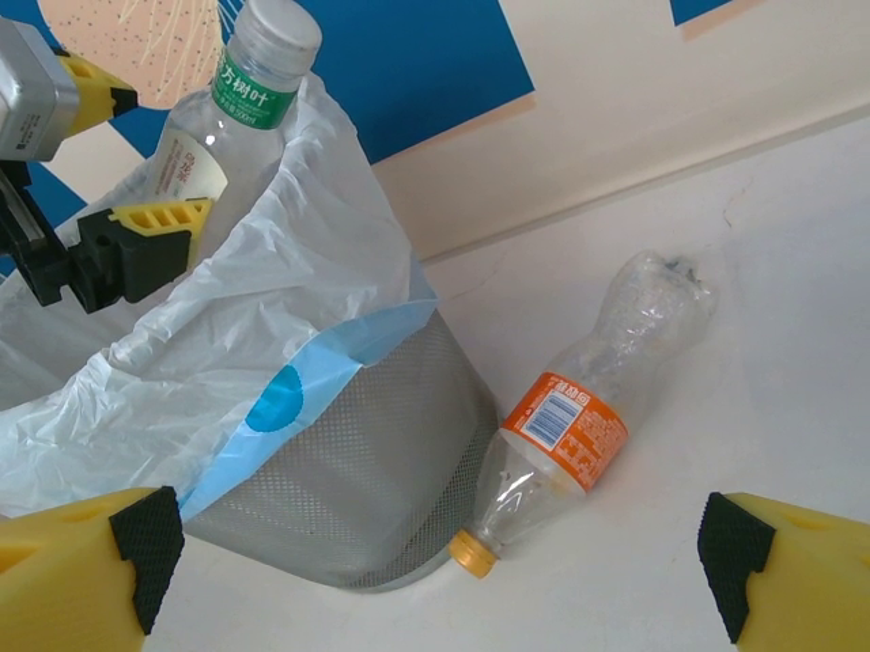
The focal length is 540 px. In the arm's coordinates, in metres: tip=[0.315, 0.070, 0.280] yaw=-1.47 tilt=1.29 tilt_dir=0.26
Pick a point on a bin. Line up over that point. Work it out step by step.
Bin: at (367, 461)
Going straight down, the gripper lands: below the picture
Gap right in the picture: about -0.117 m
Gap up in the picture: about 0.114 m
Picture right, in the arm's axes = (cos(yaw), sin(yaw)) = (cos(-1.47), sin(-1.47)) = (0.101, -0.995)
Picture up, in the arm's axes = (-sin(yaw), cos(yaw)) = (0.995, 0.101)
Move = gap right * picture right + gap up * picture up = -0.117 * (0.101, -0.995) + 0.114 * (0.995, 0.101) = (0.102, 0.128) m
Target = tip + move = (0.315, 0.070) + (0.102, 0.128) = (0.417, 0.198) m
Length of the move = sqrt(0.102^2 + 0.128^2) = 0.164 m
Lined up before the move (within 0.02 m)? 0.164 >= 0.02, so no
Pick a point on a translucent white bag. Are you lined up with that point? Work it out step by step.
Translucent white bag: at (272, 311)
Going straight down, the gripper lands: below the picture
Gap right in the picture: about -0.083 m
Gap up in the picture: about 0.109 m
Picture right, in the arm's axes = (cos(yaw), sin(yaw)) = (cos(-1.47), sin(-1.47)) = (0.101, -0.995)
Picture up, in the arm's axes = (-sin(yaw), cos(yaw)) = (0.995, 0.101)
Move = gap right * picture right + gap up * picture up = -0.083 * (0.101, -0.995) + 0.109 * (0.995, 0.101) = (0.100, 0.094) m
Target = tip + move = (0.315, 0.070) + (0.100, 0.094) = (0.415, 0.164) m
Length of the move = sqrt(0.100^2 + 0.094^2) = 0.137 m
Lined up (within 0.02 m)? 0.137 >= 0.02, so no
